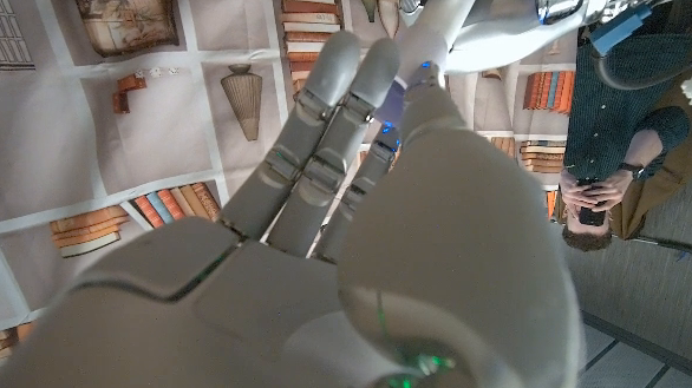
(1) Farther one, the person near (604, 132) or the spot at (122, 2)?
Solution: The person near (604, 132) sits farther back.
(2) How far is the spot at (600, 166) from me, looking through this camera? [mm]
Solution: It's roughly 1055mm from the lens.
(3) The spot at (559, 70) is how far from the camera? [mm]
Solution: I'd say 859mm.
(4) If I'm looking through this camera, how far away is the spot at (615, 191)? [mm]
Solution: I'd say 1006mm.
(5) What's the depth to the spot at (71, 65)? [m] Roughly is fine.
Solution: It's 0.42m away.
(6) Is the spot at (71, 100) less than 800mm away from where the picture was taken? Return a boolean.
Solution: True
